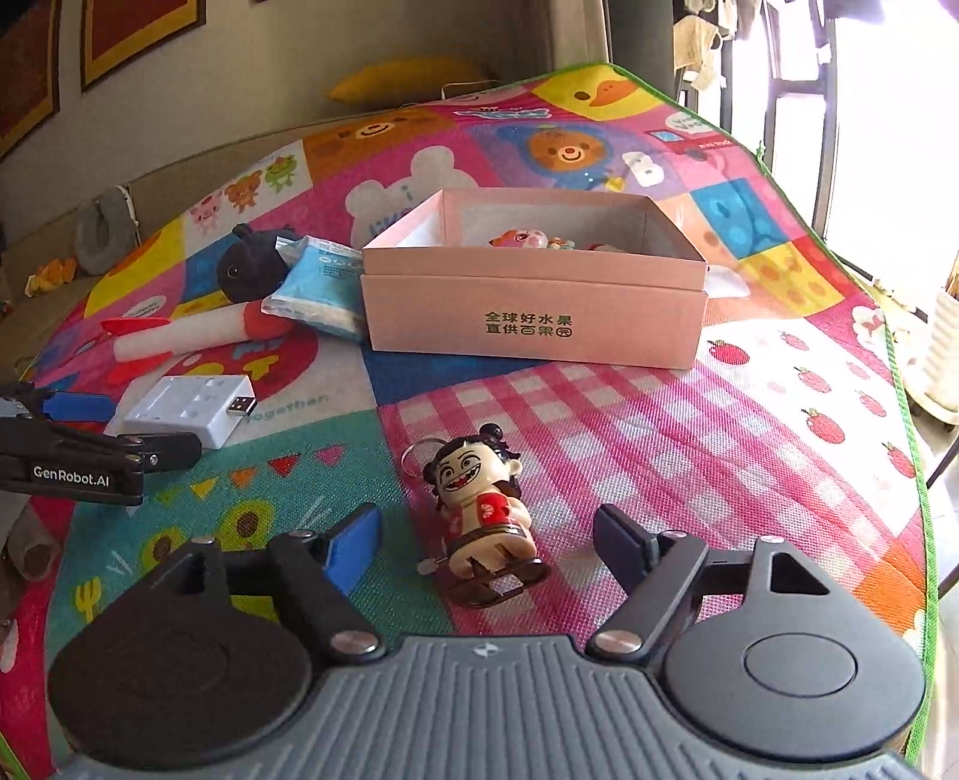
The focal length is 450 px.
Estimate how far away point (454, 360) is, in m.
0.269
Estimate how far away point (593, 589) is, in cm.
14.3
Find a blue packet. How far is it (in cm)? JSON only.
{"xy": [321, 293], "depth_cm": 26.5}
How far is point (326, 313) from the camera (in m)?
0.267
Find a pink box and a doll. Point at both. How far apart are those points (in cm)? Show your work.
Pink box: at (437, 291), depth: about 24.6 cm
Doll: at (474, 472), depth: about 13.5 cm
Difference across the image: about 8.8 cm
Depth difference = 24.6 - 13.5 = 11.1 cm
Straight-line distance = sqrt(difference across the image^2 + depth difference^2) = sqrt(8.8^2 + 11.1^2) = 14.2 cm
